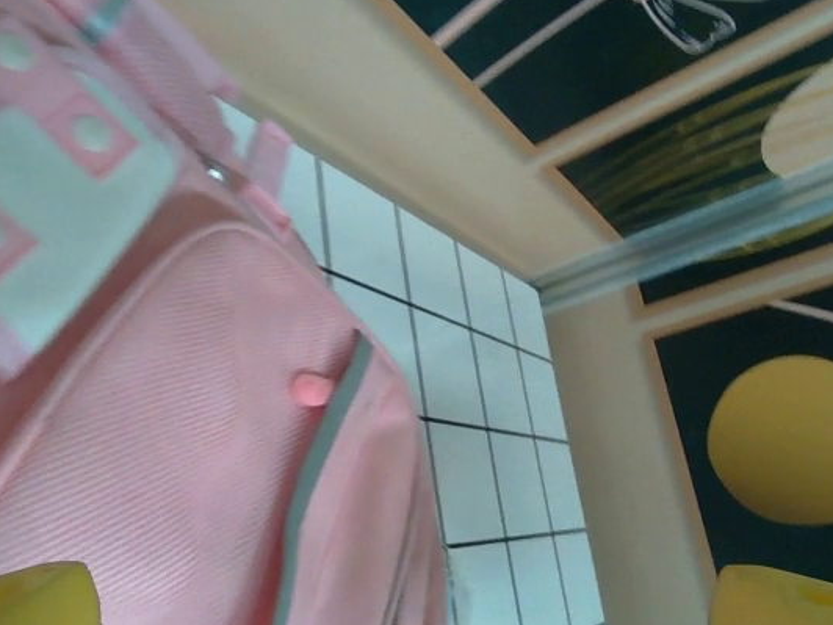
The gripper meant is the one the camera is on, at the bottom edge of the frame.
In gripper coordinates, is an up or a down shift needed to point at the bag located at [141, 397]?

You'd move down.

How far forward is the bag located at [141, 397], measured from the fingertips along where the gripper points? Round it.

Close to 11 cm.

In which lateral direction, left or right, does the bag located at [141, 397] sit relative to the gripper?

Going by the photo, left.

